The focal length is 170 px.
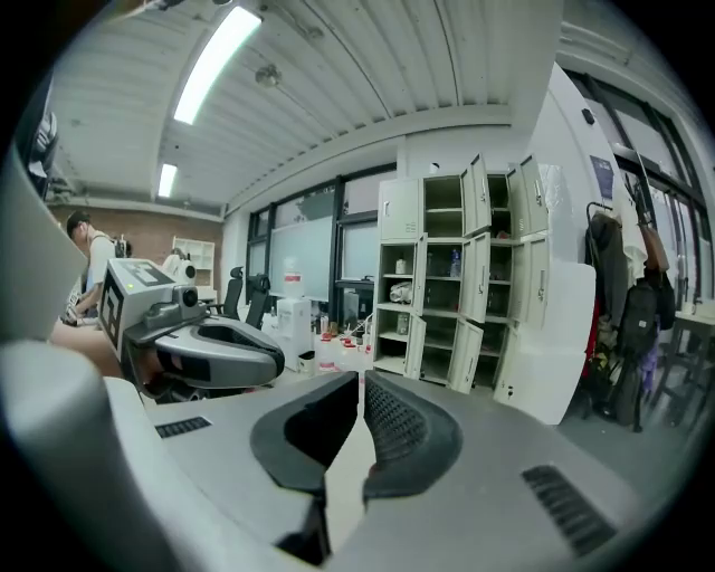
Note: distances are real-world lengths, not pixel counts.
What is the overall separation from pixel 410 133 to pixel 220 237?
4.935 metres

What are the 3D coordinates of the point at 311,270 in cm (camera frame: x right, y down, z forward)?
(-76.2, -23.8, 257.8)

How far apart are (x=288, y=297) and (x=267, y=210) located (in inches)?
99.43

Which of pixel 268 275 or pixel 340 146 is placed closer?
pixel 340 146

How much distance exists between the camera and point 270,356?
123mm

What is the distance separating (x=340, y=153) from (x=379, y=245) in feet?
5.132

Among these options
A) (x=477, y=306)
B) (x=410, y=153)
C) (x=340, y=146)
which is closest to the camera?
(x=477, y=306)

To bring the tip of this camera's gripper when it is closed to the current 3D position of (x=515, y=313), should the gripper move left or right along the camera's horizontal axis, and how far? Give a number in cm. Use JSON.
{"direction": "right", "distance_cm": 87.5}

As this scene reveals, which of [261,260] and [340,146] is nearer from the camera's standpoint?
[340,146]

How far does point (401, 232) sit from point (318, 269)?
1665 millimetres

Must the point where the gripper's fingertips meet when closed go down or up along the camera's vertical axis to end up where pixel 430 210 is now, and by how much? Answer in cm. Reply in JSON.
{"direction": "up", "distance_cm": 56.1}

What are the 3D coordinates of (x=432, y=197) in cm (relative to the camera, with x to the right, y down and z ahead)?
(58.3, -71.5, 121.2)

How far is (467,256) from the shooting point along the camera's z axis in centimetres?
88.1

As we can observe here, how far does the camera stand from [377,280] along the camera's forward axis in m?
1.211

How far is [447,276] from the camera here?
1108 millimetres

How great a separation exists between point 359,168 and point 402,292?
72.03 inches

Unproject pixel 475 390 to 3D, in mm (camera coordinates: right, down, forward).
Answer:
(742, 673, 869)

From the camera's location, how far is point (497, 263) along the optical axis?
3.447ft

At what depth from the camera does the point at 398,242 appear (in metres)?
1.108

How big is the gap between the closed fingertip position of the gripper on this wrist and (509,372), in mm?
1070

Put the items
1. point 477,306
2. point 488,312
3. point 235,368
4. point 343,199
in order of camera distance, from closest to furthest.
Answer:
1. point 235,368
2. point 477,306
3. point 488,312
4. point 343,199

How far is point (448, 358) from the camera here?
4.329ft

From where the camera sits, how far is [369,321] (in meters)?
2.010

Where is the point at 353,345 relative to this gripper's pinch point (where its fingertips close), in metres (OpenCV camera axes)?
(-0.061, 0.562, 1.590)

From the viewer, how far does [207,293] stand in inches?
134.14

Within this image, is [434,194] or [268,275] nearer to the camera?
[434,194]

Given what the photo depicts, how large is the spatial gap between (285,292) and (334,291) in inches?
26.36
